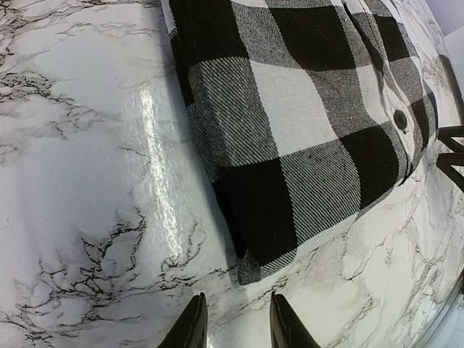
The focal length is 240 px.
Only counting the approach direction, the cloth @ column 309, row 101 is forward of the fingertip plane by 1.9 inches.
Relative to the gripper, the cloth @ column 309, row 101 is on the right.
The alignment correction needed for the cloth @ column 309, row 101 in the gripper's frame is 1.3 inches to the right and 3.0 inches up.
